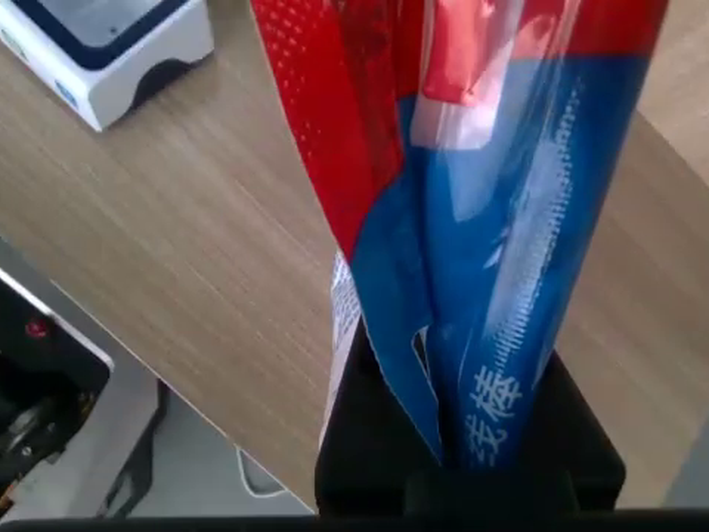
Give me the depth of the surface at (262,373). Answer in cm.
Estimated at 35.5 cm.

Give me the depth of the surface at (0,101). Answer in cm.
Estimated at 35.3 cm.

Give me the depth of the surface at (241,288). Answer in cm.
Estimated at 36.3 cm.

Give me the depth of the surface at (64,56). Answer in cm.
Estimated at 31.0 cm.

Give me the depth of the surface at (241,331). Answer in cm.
Estimated at 35.7 cm.

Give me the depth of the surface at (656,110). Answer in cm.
Estimated at 45.0 cm.

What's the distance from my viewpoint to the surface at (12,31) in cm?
Roughly 32.2 cm from the viewpoint.

